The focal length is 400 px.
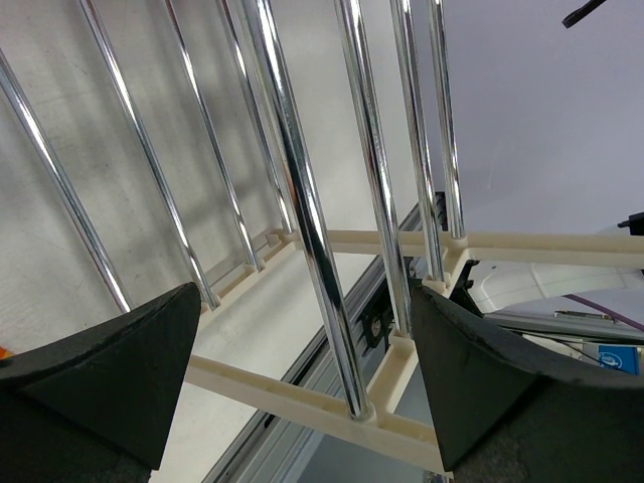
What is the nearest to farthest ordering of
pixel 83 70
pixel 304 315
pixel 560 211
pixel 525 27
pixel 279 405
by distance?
pixel 279 405 → pixel 83 70 → pixel 304 315 → pixel 525 27 → pixel 560 211

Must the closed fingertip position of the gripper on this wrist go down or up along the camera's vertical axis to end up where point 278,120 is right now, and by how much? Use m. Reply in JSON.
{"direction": "up", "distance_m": 0.051}

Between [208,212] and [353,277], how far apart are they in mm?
270

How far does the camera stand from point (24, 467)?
2.59 inches

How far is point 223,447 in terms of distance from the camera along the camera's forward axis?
36.6cm

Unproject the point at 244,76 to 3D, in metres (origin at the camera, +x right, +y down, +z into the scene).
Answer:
(-0.069, -0.153, 0.357)

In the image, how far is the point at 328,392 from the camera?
509 millimetres

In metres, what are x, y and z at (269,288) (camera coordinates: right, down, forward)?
(-0.053, 0.044, 0.412)

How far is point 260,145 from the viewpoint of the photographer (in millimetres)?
390

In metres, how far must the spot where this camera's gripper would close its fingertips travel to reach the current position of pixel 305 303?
0.320

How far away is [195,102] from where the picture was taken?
0.327m

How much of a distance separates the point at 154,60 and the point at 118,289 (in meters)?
0.172

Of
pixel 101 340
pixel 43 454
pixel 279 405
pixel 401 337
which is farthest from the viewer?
pixel 401 337

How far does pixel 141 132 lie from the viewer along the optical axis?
10.60 inches

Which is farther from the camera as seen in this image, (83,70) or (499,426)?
(83,70)

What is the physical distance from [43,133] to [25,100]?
1.9 cm

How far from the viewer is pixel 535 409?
6.4cm

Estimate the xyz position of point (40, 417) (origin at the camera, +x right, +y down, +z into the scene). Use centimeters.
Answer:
(-4.7, 2.9, 6.6)

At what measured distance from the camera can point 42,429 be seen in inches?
2.60

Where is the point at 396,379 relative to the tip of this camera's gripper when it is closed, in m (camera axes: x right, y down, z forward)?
(0.040, 0.044, 0.031)

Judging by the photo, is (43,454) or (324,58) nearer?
(43,454)

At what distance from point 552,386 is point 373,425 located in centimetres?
10.6

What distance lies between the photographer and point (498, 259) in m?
0.264

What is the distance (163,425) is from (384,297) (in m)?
0.531

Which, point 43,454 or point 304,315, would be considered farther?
point 304,315

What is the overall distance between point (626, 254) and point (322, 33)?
40.3 centimetres

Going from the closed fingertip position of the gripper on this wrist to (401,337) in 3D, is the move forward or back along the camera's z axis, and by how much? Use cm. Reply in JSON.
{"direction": "forward", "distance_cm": 6.0}
